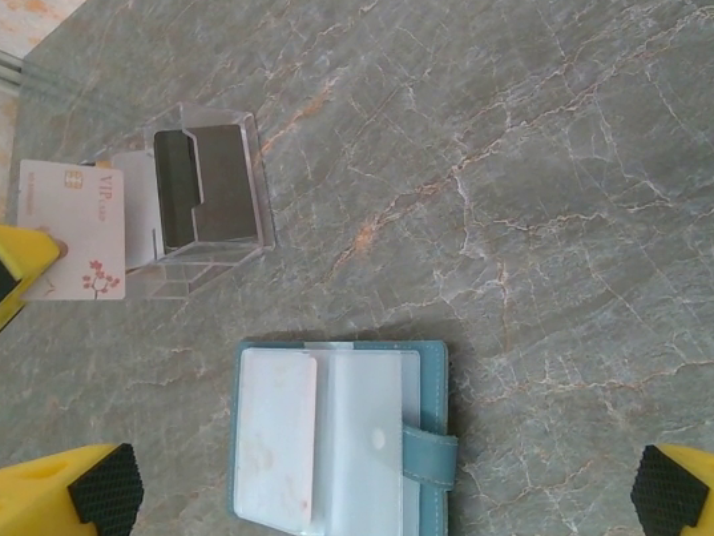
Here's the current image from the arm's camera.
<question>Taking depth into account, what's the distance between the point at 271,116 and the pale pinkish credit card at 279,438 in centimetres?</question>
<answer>20.7 centimetres</answer>
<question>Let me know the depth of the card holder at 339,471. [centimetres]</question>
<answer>25.7 centimetres</answer>
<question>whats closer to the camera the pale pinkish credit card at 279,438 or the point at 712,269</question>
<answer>The point at 712,269</answer>
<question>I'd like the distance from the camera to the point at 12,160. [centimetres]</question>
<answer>65.8 centimetres</answer>
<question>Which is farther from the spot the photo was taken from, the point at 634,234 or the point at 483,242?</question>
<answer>The point at 483,242</answer>
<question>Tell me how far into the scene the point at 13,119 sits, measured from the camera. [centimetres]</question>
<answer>72.5 centimetres</answer>
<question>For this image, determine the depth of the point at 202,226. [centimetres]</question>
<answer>31.1 centimetres</answer>
